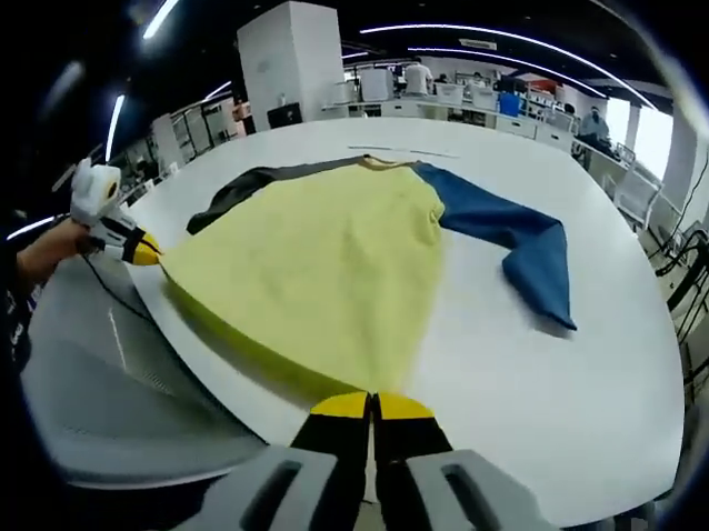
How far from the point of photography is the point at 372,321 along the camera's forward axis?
0.176 meters

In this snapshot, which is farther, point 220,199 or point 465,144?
point 465,144

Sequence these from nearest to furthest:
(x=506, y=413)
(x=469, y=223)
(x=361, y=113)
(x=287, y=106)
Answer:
1. (x=506, y=413)
2. (x=469, y=223)
3. (x=287, y=106)
4. (x=361, y=113)

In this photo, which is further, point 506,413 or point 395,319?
point 395,319

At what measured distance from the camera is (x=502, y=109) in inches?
61.13

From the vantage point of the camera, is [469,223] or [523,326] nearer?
[523,326]

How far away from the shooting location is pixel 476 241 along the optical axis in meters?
0.236

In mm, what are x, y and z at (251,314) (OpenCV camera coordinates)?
(-93, 43, 194)

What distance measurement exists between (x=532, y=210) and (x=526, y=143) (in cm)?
69.0

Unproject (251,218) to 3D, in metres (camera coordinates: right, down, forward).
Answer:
(-0.159, -0.075, 0.333)

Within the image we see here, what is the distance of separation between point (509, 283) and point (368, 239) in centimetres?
15.3

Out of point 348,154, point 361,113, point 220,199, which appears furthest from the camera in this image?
point 361,113

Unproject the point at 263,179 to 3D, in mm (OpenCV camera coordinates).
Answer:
(-187, -179, 435)

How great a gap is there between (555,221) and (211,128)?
21.987ft

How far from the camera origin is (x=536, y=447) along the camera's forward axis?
81mm

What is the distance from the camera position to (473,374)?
0.133 metres

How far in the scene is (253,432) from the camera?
0.121 m

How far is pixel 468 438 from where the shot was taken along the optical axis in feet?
0.334

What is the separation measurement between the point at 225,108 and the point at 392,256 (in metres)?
6.565

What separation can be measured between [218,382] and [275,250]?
16.1 centimetres

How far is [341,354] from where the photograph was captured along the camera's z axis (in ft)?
0.521

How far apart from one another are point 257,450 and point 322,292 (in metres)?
0.143

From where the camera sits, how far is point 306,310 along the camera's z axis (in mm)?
194
